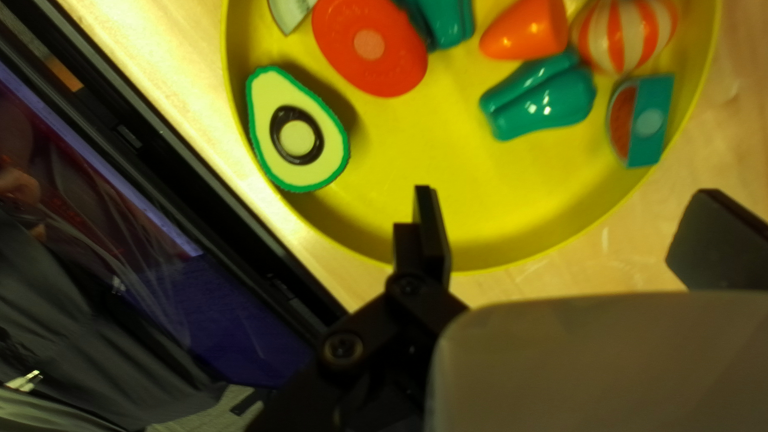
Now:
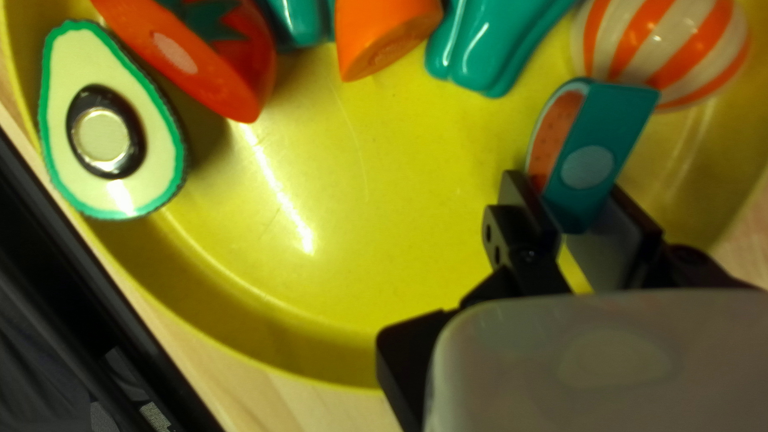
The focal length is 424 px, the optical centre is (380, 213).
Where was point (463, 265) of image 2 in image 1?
[524, 174]
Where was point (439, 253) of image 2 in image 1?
[507, 169]
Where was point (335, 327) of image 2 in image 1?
hidden
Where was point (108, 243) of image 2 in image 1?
[297, 210]
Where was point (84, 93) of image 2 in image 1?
[281, 112]
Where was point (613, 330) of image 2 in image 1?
on the gripper
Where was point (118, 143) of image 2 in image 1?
[307, 140]
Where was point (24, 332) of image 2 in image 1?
[239, 287]
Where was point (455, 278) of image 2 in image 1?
[520, 184]
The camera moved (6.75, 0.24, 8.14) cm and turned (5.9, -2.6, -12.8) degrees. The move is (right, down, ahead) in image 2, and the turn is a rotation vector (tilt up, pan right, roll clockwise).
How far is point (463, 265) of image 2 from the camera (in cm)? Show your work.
Same point in image 1: (524, 174)
Lens distortion: small
Without the rotation = (524, 174) rotated by (-5.9, 2.6, 12.8) degrees = (546, 253)
Shift in x = 546 - 463 = 83 px
Pixels from centre = 546 - 380 = 166 px
Depth = (focal length * move right - pixels from centre * move ahead) / shift = (424 * 6.75 - 166 * 8.14) / 83 = (2862 - 1351.24) / 83 = 1510.76 / 83 = 18.2 cm
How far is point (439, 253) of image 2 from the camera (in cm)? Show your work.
Same point in image 1: (507, 169)
Lens distortion: small
Without the rotation = (507, 169) rotated by (-5.9, 2.6, 12.8) degrees = (530, 244)
Shift in x = 530 - 439 = 91 px
Pixels from centre = 530 - 380 = 150 px
Depth = (focal length * move right - pixels from centre * move ahead) / shift = (424 * 6.75 - 150 * 8.14) / 91 = (2862 - 1221) / 91 = 1641 / 91 = 18.0 cm
